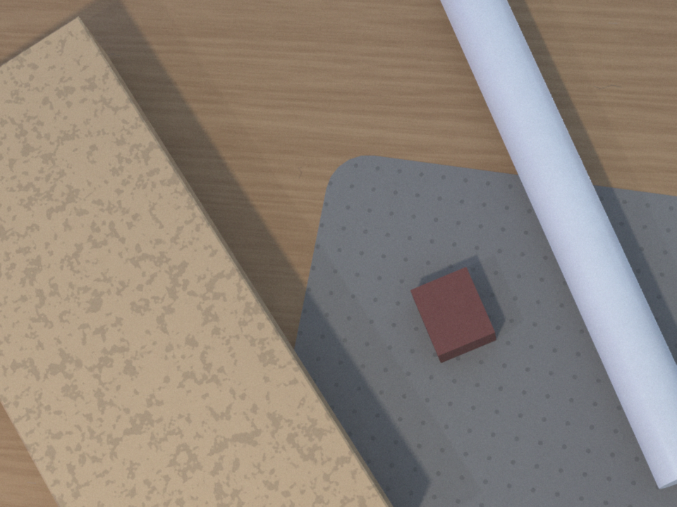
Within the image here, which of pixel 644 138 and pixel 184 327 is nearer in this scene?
pixel 184 327

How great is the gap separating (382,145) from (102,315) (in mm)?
137

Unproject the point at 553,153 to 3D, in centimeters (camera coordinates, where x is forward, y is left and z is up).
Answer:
(54.6, -8.3, 3.9)

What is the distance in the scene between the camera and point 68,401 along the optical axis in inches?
20.86

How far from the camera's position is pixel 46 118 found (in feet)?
1.85

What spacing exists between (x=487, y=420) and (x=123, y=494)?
14.2cm

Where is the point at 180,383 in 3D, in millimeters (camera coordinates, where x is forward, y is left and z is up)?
(526, 59, -49)

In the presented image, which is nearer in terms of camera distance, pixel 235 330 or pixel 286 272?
pixel 235 330

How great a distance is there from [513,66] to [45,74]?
0.616 feet

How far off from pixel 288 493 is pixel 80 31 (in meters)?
0.21

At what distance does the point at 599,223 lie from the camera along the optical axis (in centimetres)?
53.8

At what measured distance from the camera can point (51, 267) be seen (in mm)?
545

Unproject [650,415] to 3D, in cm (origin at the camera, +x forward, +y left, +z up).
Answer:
(51.6, -11.4, -6.0)

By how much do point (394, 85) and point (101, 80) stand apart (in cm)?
12.1

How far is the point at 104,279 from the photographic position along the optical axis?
541 millimetres

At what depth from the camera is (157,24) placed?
0.61m

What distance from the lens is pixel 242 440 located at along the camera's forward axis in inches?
20.34

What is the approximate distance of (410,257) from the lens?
1.868ft

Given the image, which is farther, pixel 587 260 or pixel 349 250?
pixel 349 250

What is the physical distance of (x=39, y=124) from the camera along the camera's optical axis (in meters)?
0.56

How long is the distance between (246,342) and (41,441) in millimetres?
85
